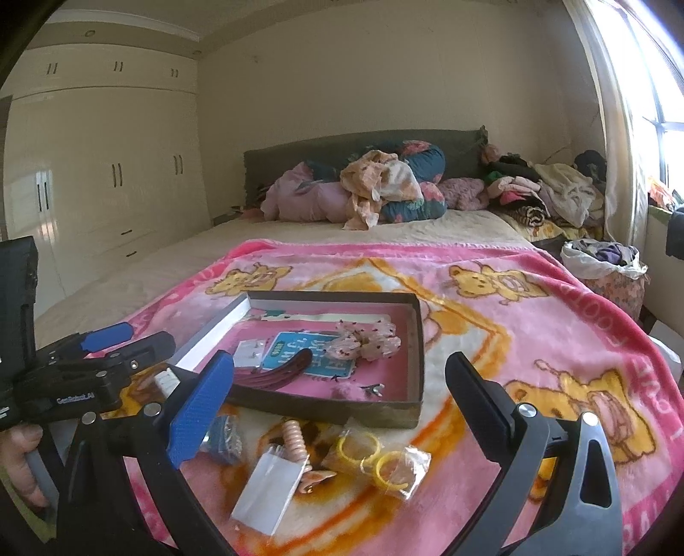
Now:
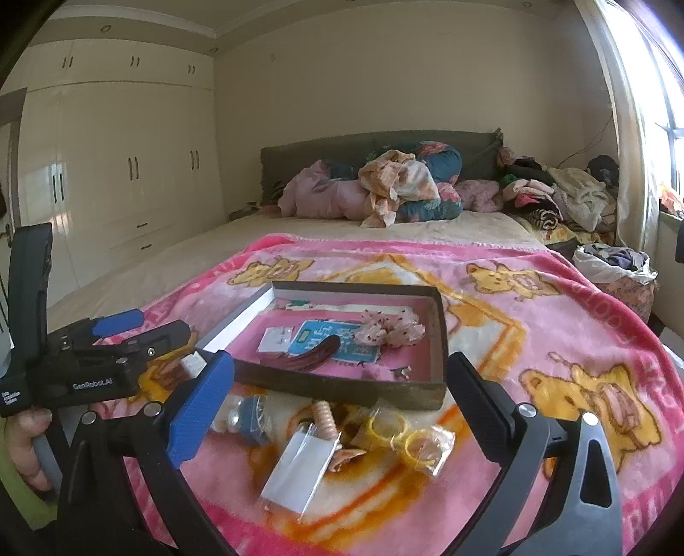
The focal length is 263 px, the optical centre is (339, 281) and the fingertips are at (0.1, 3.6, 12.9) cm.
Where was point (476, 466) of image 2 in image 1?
[452, 488]
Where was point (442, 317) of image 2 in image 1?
[420, 326]
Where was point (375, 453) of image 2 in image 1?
[345, 476]
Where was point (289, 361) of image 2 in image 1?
[260, 377]
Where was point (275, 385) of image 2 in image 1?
[245, 402]
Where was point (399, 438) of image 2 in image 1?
[369, 461]
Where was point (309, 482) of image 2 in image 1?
[277, 504]
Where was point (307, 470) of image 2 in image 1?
[275, 493]
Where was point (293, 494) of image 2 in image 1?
[262, 516]
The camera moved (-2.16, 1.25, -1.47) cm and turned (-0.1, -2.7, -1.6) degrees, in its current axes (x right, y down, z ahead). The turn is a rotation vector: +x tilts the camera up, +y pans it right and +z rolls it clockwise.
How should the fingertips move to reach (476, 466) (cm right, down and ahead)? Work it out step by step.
Same point in image 1: (452, 488)
Lens distortion: too large to triangulate
Estimated depth ~ 15.5 cm
Right of the camera ~ 11.3 cm
Down from the camera ~ 15.3 cm
From the fingertips = (right, down, depth) - fingertips = (11.3, 15.3, 15.5) - (0.1, 3.6, 12.9) = (11.2, 11.7, 2.6) cm
Between the fingers? no
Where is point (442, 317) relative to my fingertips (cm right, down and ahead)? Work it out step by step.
Same point in image 1: (420, 326)
Lens distortion: small
Corrected for the turn = (420, 326) rotated by (0.1, 2.7, 1.6) degrees = (432, 329)
Parallax in y = 329 - 317 = 12 px
Pixels from centre = 329 - 281 = 48 px
Depth = (focal length * move down - pixels from centre * move ahead) / parallax = (263 * 1.25 - 48 * (-1.47)) / 12 = (328.75 - (-70.56)) / 12 = 399.31 / 12 = 33.3 cm
Right of the camera ~ 13.9 cm
Down from the camera ~ 4.8 cm
From the fingertips = (right, down, depth) - fingertips = (13.9, 4.8, 33.3) - (0.1, 3.6, 12.9) = (13.8, 1.2, 20.4) cm
Between the fingers? no
